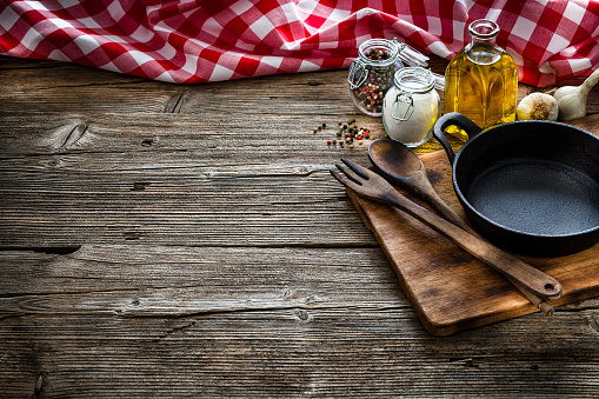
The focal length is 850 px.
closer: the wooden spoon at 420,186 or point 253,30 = The wooden spoon at 420,186
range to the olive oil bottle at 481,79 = 0.959 m
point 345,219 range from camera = 0.911 m
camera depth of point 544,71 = 1.068 m
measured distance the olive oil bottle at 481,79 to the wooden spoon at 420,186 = 0.163 m
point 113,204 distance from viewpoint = 0.950 m
